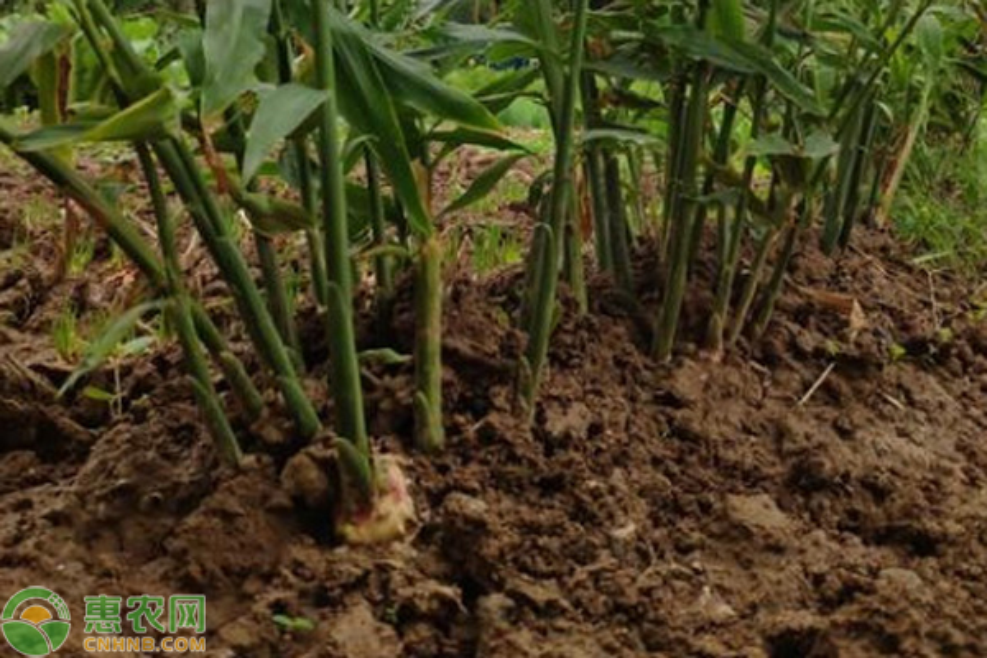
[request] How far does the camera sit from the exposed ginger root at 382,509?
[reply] roughly 4.8 feet
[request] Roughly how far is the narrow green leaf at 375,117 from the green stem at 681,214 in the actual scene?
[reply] roughly 1.1 feet
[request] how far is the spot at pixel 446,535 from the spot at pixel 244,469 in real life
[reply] roughly 0.5 feet
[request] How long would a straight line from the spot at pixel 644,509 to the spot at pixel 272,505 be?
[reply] roughly 0.9 feet
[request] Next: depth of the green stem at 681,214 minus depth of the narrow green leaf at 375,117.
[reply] roughly 0.9 feet
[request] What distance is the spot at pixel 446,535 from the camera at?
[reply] roughly 4.8 feet
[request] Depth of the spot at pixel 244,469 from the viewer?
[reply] roughly 4.9 feet
